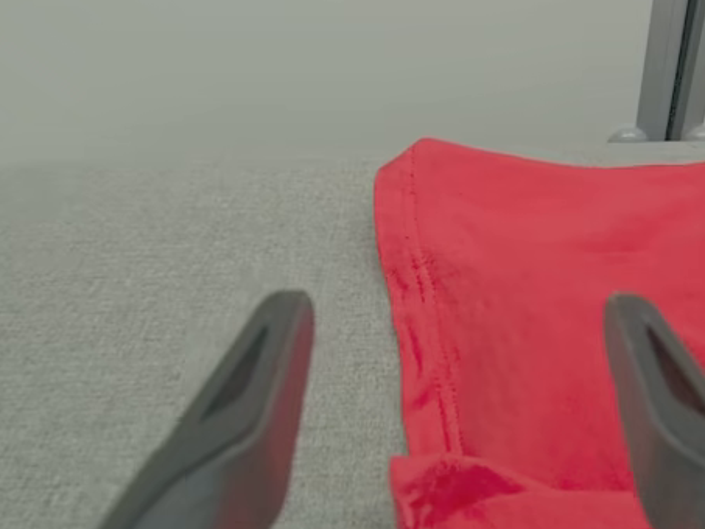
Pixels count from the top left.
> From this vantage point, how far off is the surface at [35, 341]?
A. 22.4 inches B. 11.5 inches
B
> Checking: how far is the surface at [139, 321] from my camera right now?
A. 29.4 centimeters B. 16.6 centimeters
A
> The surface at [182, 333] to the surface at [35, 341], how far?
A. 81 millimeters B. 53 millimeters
B
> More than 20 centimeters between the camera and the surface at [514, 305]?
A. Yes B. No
A
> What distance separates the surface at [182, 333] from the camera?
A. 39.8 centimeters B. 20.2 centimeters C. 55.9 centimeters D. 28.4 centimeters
D
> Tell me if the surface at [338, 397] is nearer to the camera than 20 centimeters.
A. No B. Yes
A
